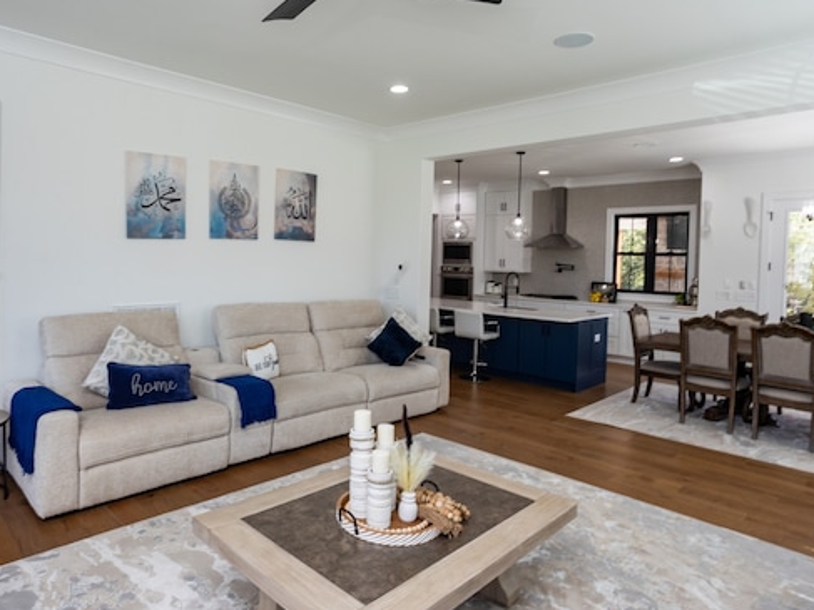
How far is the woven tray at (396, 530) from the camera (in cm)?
202.7
